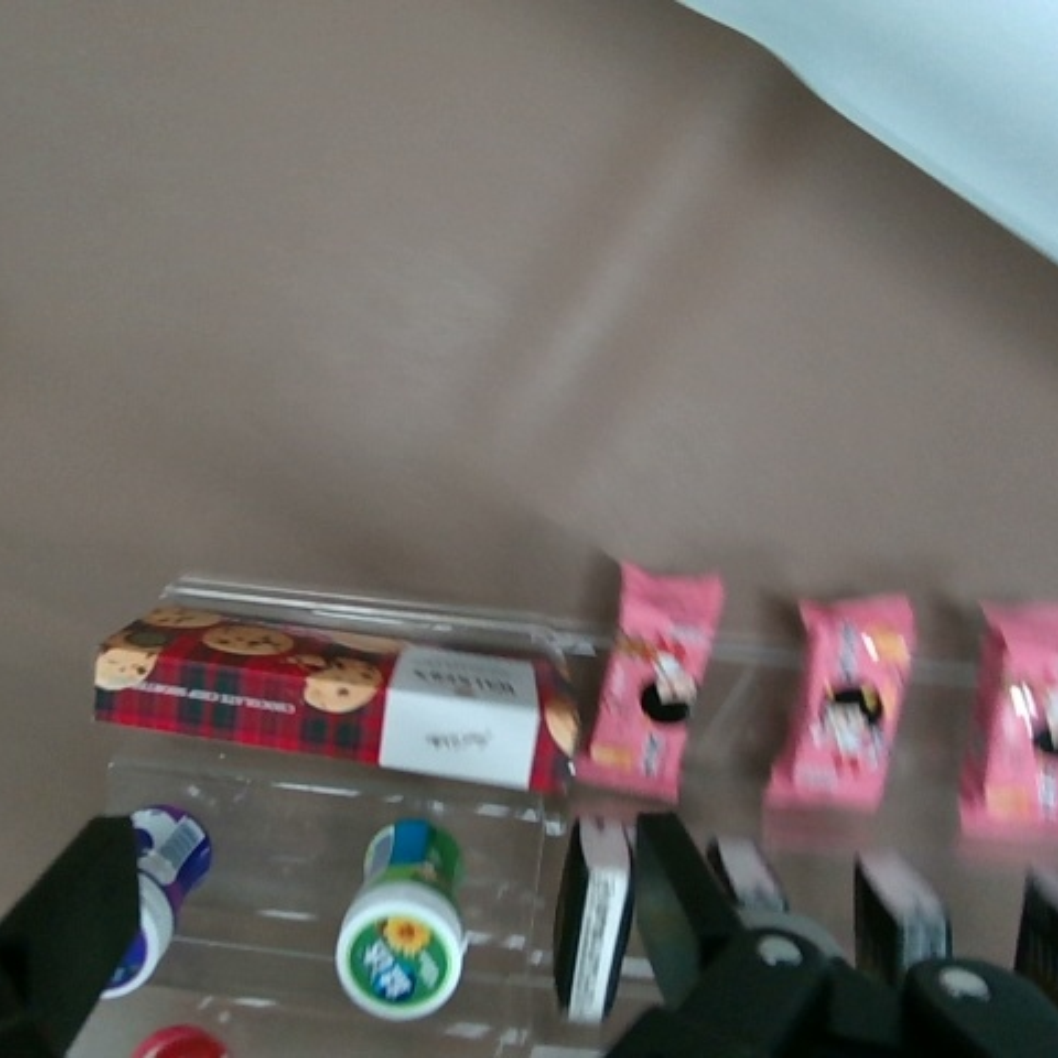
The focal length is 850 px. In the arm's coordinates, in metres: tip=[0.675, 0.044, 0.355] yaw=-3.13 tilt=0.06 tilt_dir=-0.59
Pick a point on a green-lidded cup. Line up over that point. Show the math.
Green-lidded cup: at (402, 935)
Going straight down, the gripper lands at: (466, 561)
Offset right in the image ≈ -0.024 m
Offset up in the image ≈ -0.138 m
Image right, in the arm's axes = (cos(yaw), sin(yaw)) = (cos(-3.13), sin(-3.13)) = (-1.000, -0.012)
Image up, in the arm's axes = (-sin(yaw), cos(yaw)) = (0.012, -1.000)
Move = offset right × image right + offset up × image up = -0.024 × (-1.000, -0.012) + (-0.138) × (0.012, -1.000) = (0.022, 0.138) m
Target = tip + move = (0.675, 0.044) + (0.022, 0.138) = (0.697, 0.182) m
Length of the move = √(0.022² + 0.138²) = 0.140 m
Already lined up (within 0.02 m)? 0.140 ≥ 0.02, so no
